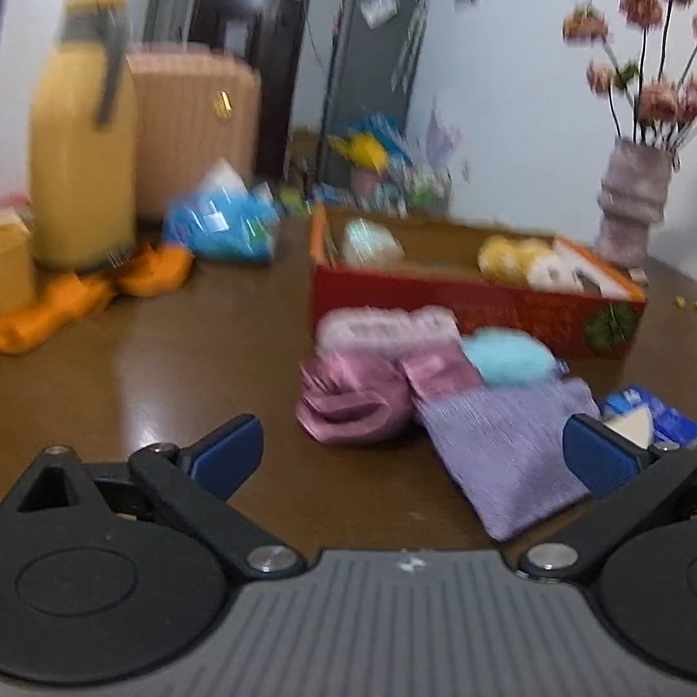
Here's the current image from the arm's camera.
Suppose the picture is mirrored top-to-bottom. Is the pink satin scrunchie at (348, 395) then to the right or left of the pale blue fluffy ball at (509, 357)?

left

If x runs from the photo's left edge rightward, is the pink satin scrunchie at (348, 395)'s x minus the pale blue fluffy ball at (509, 357)'s x negative?

yes

